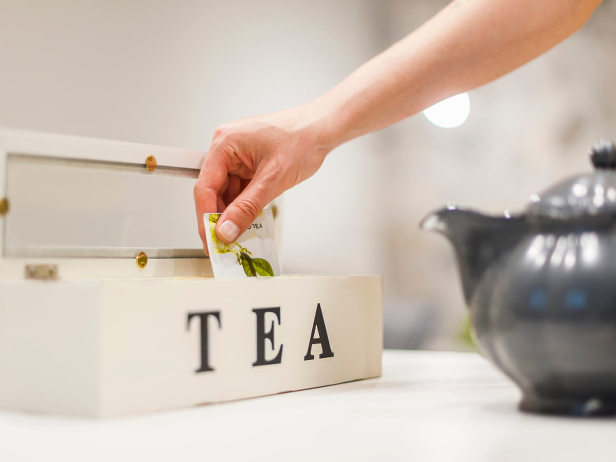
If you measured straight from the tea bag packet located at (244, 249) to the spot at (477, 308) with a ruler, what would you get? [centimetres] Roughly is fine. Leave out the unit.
27
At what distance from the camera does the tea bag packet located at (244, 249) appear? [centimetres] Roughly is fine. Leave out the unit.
79
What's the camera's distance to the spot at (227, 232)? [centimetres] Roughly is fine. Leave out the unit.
76
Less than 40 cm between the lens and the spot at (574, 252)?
no
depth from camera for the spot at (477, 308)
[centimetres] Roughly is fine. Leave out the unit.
57
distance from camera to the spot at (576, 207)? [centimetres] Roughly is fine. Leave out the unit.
56
